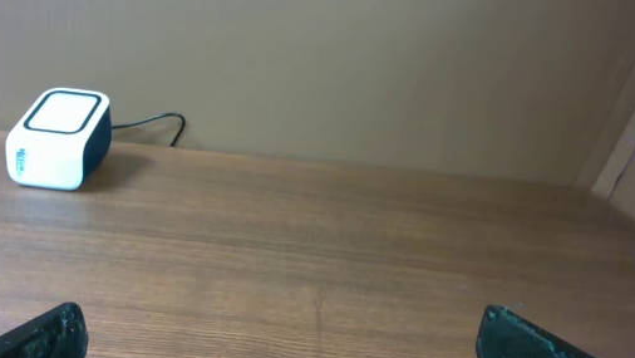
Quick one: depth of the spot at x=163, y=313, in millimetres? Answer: It's about 323mm away.
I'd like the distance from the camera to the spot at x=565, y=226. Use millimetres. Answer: About 580mm from the camera.
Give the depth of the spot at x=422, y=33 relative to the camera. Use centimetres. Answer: 57.7cm or so.
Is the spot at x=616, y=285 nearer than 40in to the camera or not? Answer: Yes.
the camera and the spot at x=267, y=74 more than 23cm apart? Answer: Yes.
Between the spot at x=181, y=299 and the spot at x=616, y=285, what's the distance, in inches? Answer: I get 18.2in.
